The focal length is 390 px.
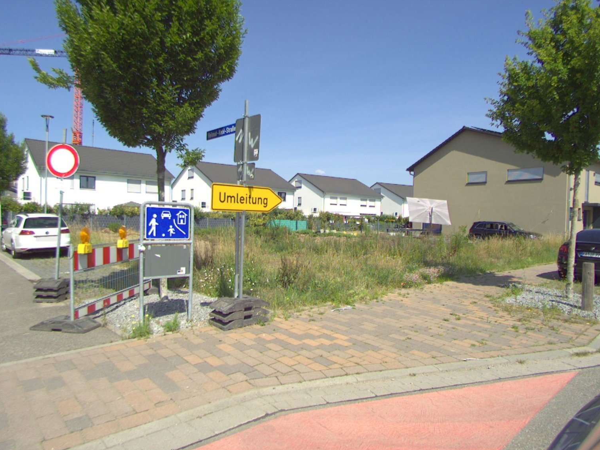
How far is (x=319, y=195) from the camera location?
62865 millimetres

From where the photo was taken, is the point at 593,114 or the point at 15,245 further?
the point at 15,245

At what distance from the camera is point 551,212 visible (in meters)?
27.8

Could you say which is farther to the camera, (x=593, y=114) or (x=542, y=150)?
(x=542, y=150)

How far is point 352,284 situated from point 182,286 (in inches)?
137

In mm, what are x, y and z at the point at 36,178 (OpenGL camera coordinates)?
(-25628, 4381, -36223)

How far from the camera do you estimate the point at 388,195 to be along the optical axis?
77044mm

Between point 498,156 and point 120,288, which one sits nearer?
point 120,288

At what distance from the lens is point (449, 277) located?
1008 centimetres

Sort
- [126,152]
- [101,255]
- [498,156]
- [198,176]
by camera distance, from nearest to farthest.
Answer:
1. [101,255]
2. [498,156]
3. [126,152]
4. [198,176]

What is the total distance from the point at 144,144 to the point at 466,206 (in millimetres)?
30417

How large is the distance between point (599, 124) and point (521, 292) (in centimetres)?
338

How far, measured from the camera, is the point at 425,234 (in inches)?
1188

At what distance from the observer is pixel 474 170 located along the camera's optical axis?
31.8 m

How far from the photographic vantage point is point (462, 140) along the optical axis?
32515 millimetres

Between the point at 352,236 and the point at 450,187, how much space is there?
908 cm

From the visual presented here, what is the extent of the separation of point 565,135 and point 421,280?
3.90m

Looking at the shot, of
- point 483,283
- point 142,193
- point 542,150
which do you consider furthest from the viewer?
point 142,193

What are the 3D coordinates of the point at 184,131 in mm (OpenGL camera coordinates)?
(-1829, 1436, -6091)

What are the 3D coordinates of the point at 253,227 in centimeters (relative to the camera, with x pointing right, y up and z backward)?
(-443, -20, -3688)

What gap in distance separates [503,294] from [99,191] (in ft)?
134

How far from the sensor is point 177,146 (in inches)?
230

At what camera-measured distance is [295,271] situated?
8.59 meters
